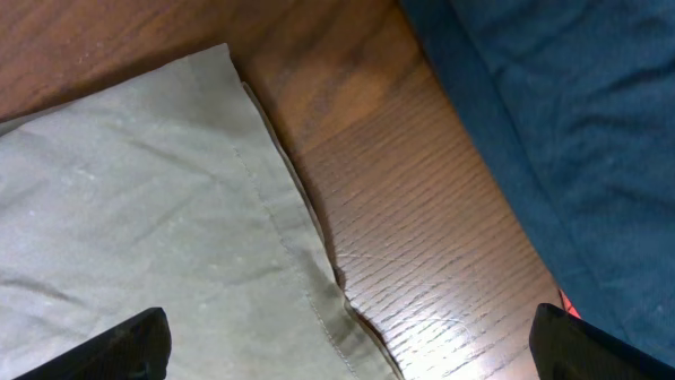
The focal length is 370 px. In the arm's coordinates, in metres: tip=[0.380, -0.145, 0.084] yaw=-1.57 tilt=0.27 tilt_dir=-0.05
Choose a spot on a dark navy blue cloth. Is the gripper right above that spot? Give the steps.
Dark navy blue cloth: at (574, 77)
Where the gripper would land: (345, 240)
Error right in the picture ≈ 0.100 m
Error up in the picture ≈ 0.078 m
Picture right, in the arm's axes = (cos(yaw), sin(yaw)) = (cos(-1.57), sin(-1.57)) = (0.001, -1.000)
Picture up, in the arm's axes = (-sin(yaw), cos(yaw)) = (1.000, 0.001)
Move = error right · picture right + error up · picture up = 0.100 · (0.001, -1.000) + 0.078 · (1.000, 0.001) = (0.078, -0.100) m
Target = tip + move = (0.380, -0.145) + (0.078, -0.100) = (0.458, -0.245) m
Length of the move = √(0.078² + (-0.100)²) = 0.127 m
Lined up (within 0.02 m)? 0.127 ≥ 0.02, so no
